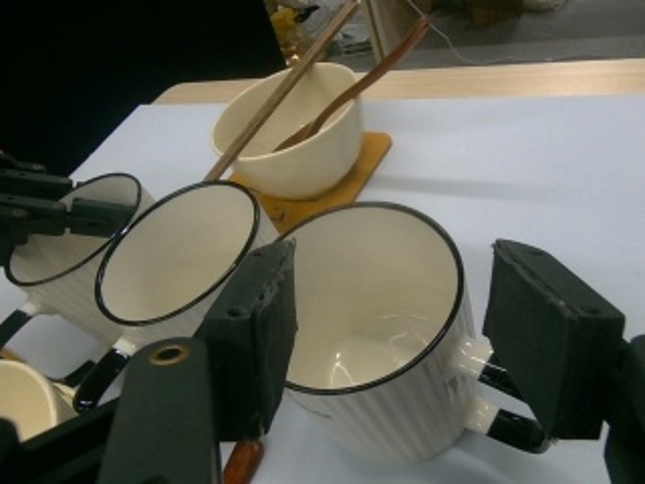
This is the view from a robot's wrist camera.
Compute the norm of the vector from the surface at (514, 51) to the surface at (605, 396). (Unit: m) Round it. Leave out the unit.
1.84
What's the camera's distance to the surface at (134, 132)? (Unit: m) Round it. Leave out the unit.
0.57
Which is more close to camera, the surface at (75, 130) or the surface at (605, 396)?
surface at (605, 396)
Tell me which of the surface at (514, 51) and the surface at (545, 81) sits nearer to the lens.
surface at (545, 81)
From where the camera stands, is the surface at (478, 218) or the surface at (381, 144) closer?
surface at (478, 218)
